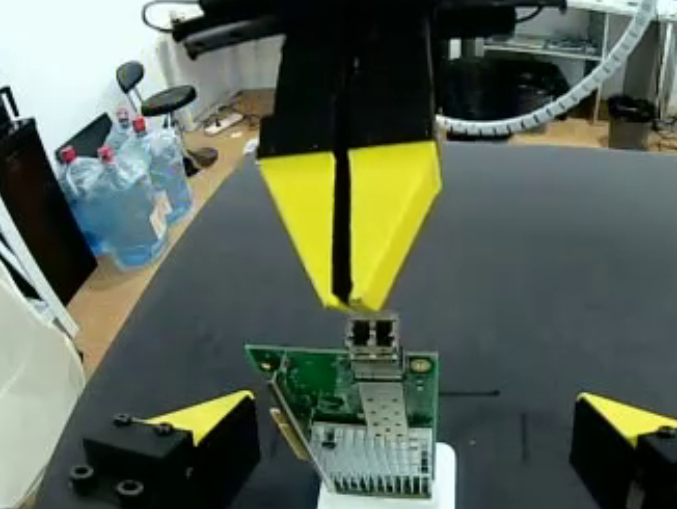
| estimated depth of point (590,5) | 169.5 cm |
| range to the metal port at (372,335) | 13.1 cm |
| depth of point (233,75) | 313.0 cm |
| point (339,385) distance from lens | 15.1 cm |
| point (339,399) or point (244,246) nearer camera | point (339,399) |
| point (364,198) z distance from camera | 10.2 cm |
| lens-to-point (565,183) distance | 45.0 cm |
